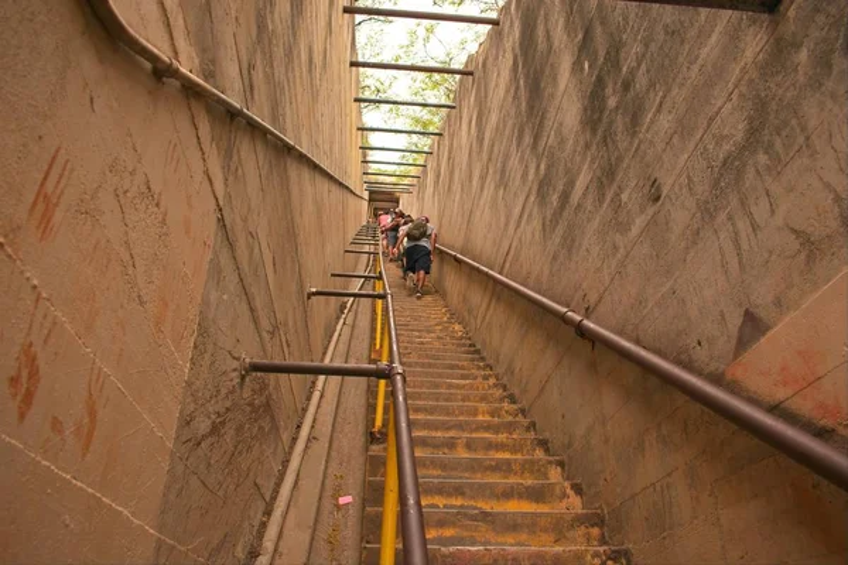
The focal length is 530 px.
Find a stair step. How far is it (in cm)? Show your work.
Position in the image: (502, 528)
Opposite edges: (366, 526), (601, 528)
Size in pixels = √((601 - 366)² + (528 - 526)²) = 235 px
Real size ≈ 105.0 cm
Distance from the camera = focal length × real size / size in pixels = 530 × 105.0 / 235 = 236.8 cm
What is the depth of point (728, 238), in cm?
177.5
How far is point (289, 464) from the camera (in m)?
2.508
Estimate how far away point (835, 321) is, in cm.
143.3
